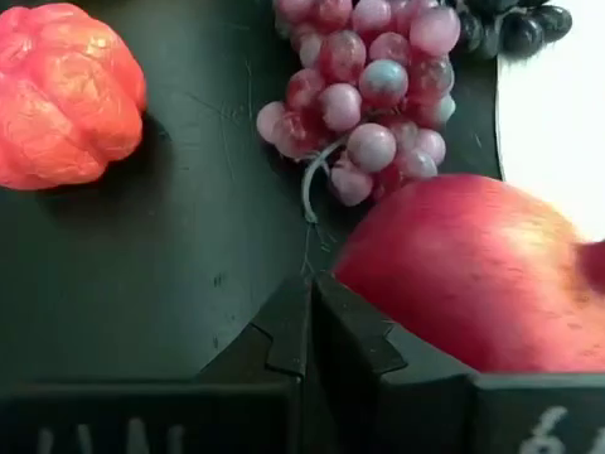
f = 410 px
Tell me the distance from the viewpoint to the red pomegranate at (492,278). A rough figure will do.
=> approx. 10 cm
Tell me the distance from the viewpoint to the point at (469,324). A rough figure will do.
=> approx. 10 cm
Tell me the distance from the viewpoint to the point at (402,250). A rough figure will do.
=> approx. 11 cm
Tell me the distance from the viewpoint to the point at (584,116). A rough figure will do.
=> approx. 20 cm
Tell me the distance from the viewpoint to the point at (460,296). A rough figure will do.
=> approx. 10 cm
Tell me the distance from the viewpoint to the point at (59,75). A rough figure will do.
=> approx. 14 cm
Distance of the point at (277,18) from the lens? A rough figure will do.
=> approx. 19 cm
If you measured straight from the point at (277,18) to the point at (469,324) with a ruler, what would you get? A rough figure will do.
=> approx. 16 cm
